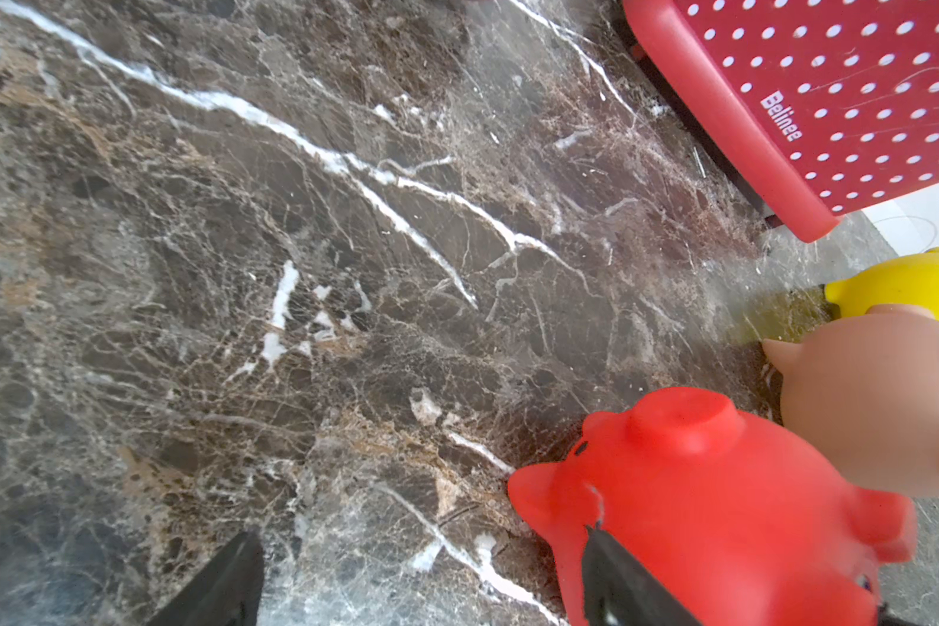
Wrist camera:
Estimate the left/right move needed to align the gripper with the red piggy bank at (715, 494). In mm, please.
90 mm to the right.
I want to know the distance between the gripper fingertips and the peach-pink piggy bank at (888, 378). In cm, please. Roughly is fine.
33 cm.
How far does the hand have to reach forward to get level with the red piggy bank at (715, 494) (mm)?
25 mm.
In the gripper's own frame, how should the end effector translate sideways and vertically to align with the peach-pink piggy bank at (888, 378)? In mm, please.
295 mm to the right; 50 mm down.
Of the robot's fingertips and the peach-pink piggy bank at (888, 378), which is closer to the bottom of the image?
The robot's fingertips.
